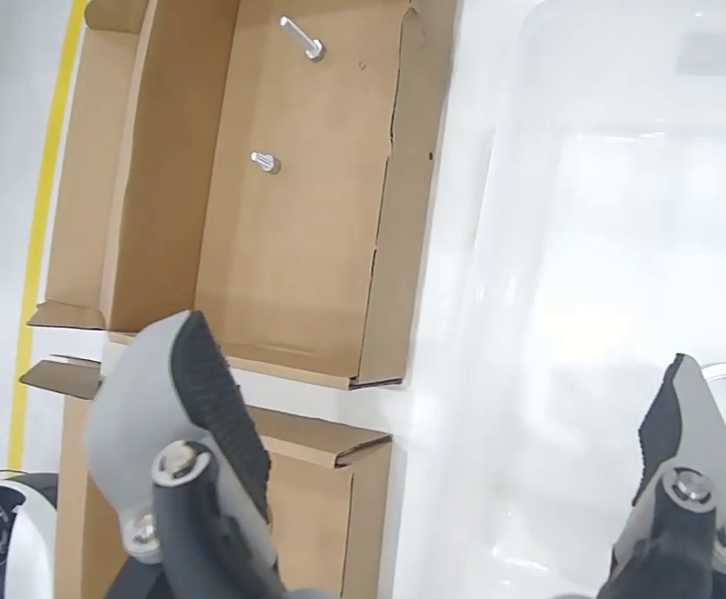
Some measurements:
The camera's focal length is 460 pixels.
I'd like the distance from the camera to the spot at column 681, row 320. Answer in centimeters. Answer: About 22.7 centimetres
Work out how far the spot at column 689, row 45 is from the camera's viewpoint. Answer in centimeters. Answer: About 18.6 centimetres
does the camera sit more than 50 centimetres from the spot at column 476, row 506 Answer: No
